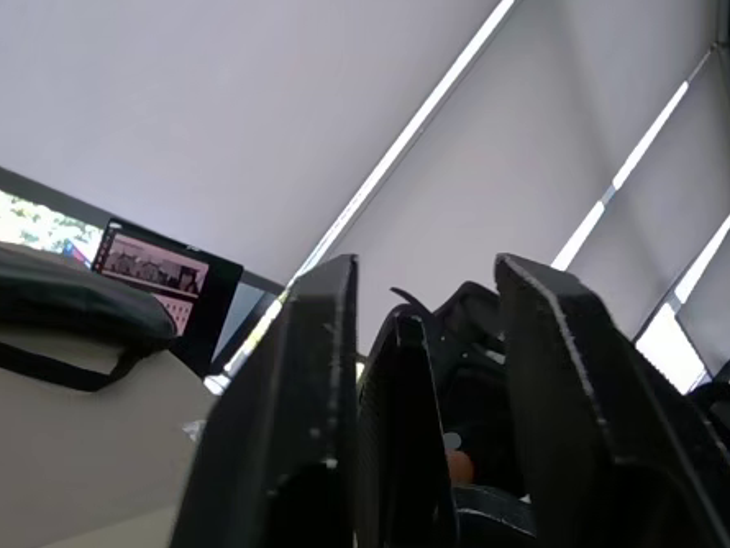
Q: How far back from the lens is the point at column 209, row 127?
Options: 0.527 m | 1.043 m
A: 1.043 m
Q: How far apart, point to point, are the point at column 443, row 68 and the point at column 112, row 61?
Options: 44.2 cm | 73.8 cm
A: 73.8 cm
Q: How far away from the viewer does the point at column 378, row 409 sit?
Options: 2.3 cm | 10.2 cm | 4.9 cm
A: 10.2 cm
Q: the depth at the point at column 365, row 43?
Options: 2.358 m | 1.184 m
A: 1.184 m
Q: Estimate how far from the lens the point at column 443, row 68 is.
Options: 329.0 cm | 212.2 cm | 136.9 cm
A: 136.9 cm
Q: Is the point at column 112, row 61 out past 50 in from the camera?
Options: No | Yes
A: No
